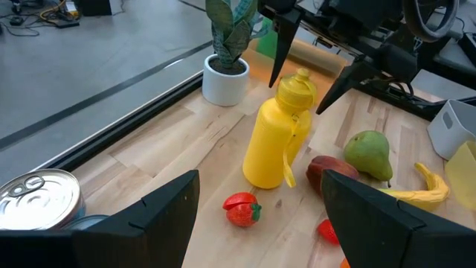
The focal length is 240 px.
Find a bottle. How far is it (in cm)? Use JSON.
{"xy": [281, 129], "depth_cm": 29.6}
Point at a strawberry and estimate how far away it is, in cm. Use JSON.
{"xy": [326, 231], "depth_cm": 33.5}
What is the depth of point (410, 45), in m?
0.569
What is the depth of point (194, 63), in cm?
227.6
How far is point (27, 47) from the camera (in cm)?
198.0
